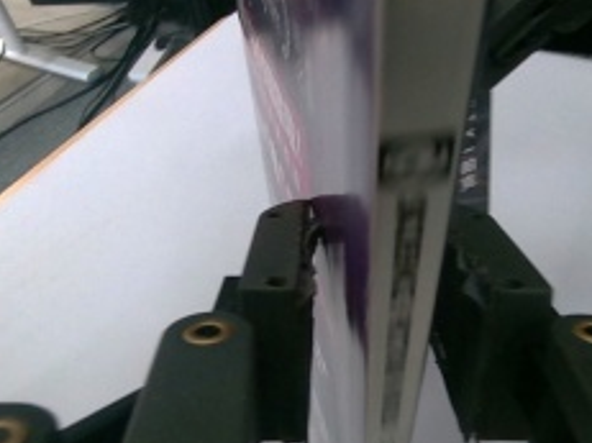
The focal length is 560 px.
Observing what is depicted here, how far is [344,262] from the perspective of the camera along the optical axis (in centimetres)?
8.1

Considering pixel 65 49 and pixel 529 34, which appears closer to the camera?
pixel 529 34

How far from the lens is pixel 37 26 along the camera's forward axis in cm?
222.1

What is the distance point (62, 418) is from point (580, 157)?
0.37 metres

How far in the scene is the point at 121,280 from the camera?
372mm

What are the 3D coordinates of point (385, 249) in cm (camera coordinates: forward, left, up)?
(6.4, -1.0, -0.3)

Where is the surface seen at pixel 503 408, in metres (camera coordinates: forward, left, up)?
(0.083, -0.032, -0.029)

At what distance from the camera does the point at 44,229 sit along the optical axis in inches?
16.54

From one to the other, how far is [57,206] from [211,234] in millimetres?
133

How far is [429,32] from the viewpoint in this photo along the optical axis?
0.162 ft

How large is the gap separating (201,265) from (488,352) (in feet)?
1.00

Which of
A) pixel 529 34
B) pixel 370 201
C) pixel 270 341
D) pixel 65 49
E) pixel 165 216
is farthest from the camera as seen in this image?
pixel 65 49

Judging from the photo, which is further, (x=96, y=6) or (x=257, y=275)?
(x=96, y=6)

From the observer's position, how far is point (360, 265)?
7.0 centimetres

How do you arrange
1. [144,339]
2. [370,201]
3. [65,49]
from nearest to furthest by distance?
[370,201]
[144,339]
[65,49]

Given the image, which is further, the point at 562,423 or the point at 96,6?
the point at 96,6

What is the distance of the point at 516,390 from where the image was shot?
8.2cm

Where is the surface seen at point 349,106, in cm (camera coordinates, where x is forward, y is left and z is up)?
(6.3, -0.6, 1.3)

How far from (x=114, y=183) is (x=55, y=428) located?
0.40 m

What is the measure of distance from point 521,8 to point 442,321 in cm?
13.9

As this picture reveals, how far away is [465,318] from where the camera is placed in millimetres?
84

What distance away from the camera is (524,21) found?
0.624 feet
